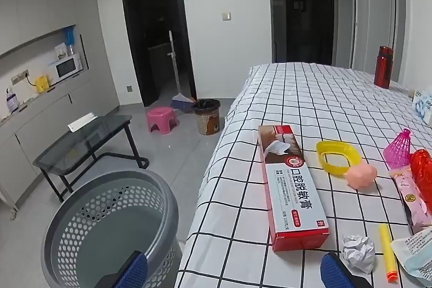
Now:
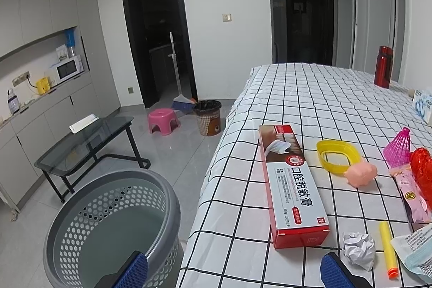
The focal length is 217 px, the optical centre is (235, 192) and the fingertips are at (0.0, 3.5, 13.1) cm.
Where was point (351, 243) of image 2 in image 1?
[350, 246]
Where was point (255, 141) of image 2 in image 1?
[254, 141]
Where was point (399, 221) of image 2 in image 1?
[399, 223]
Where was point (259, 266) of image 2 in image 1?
[257, 269]
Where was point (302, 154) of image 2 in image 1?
[302, 156]
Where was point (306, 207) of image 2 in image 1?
[305, 210]
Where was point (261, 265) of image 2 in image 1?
[260, 268]
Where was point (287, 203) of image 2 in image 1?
[286, 206]
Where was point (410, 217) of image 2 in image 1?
[410, 220]
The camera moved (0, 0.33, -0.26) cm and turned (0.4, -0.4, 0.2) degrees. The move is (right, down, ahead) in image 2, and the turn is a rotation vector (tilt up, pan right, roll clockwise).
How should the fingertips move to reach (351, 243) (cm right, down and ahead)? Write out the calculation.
Match in image 1: (350, 246)
Lens distortion: too large to triangulate
Depth: about 18.7 cm
Right of the camera: about 11.4 cm
Down from the camera: about 5.0 cm
From the fingertips = (right, down, depth) - fingertips = (11.4, 5.0, 18.7) - (0.0, 3.5, 13.1) = (11.4, 1.5, 5.6) cm
Between the fingers? no
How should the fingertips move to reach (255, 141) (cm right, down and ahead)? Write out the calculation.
Match in image 1: (254, 141)
Lens distortion: small
Without the rotation = (254, 141) rotated by (-0.4, 0.4, -0.2) degrees = (255, 142)
Disparity in y = 142 - 141 = 1 px, too small to triangulate
Depth: about 36.6 cm
Right of the camera: about 3.6 cm
Down from the camera: about -8.9 cm
From the fingertips = (right, down, depth) - fingertips = (3.6, -8.9, 36.6) - (0.0, 3.5, 13.1) = (3.6, -12.4, 23.5) cm
Between the fingers? no
